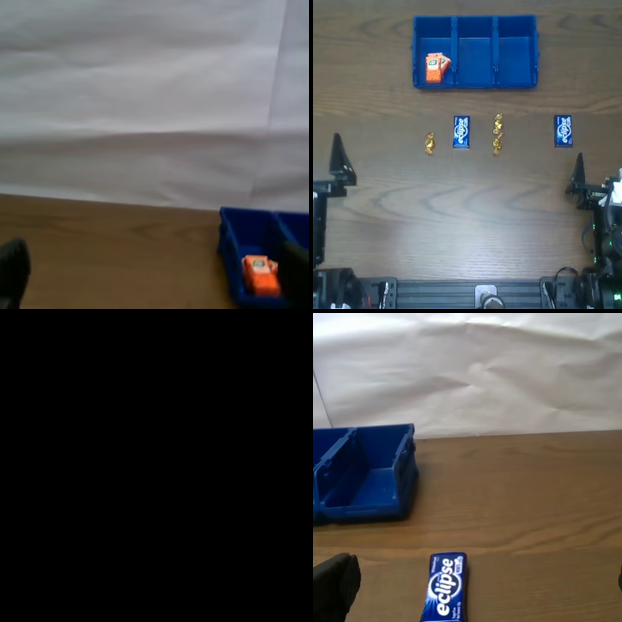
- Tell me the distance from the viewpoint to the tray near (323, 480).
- 35.1 centimeters
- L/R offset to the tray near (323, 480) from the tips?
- 21.6 centimeters to the left
